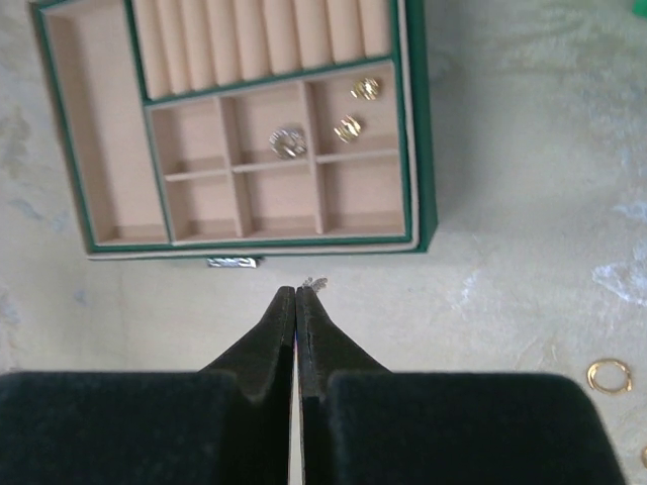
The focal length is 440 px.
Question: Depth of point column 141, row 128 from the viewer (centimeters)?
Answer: 27.4

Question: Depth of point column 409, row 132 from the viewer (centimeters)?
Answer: 20.5

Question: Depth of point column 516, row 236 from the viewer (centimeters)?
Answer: 26.1

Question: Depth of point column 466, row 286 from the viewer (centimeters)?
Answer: 27.7

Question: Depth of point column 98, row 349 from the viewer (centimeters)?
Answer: 39.8

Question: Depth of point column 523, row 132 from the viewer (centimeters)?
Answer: 24.6

